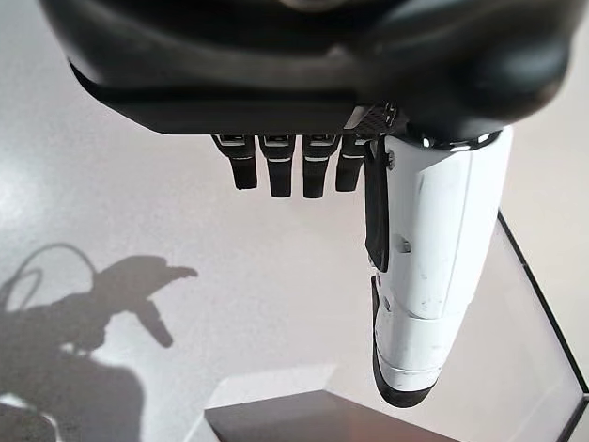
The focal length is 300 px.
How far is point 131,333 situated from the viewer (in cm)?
53.3

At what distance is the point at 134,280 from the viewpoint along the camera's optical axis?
0.565m

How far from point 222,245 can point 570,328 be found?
212.4 cm

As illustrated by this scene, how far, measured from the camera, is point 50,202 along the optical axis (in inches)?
21.05

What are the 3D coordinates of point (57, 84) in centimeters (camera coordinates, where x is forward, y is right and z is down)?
(61.6, -47.9, -27.7)

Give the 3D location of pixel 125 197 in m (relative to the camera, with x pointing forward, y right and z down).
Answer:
(0.609, -0.336, -0.046)

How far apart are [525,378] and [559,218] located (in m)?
0.869

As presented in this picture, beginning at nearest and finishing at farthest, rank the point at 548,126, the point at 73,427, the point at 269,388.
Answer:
the point at 73,427, the point at 269,388, the point at 548,126

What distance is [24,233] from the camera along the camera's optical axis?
1.635 ft

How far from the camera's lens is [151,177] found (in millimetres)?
656

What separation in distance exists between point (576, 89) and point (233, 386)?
1.947m

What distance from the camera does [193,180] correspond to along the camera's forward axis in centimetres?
71.3

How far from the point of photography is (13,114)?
1.814ft

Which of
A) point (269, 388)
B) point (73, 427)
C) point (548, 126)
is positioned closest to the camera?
point (73, 427)

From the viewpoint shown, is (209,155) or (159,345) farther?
(209,155)

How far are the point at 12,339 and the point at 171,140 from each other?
0.466m

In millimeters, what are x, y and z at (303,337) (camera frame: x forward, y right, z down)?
(733, 23, 279)

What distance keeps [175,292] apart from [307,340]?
332 mm

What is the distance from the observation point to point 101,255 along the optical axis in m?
0.549

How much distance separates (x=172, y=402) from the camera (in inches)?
20.95

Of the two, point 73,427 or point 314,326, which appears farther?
point 314,326

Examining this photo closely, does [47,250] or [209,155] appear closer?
[47,250]

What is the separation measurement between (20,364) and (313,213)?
684 millimetres
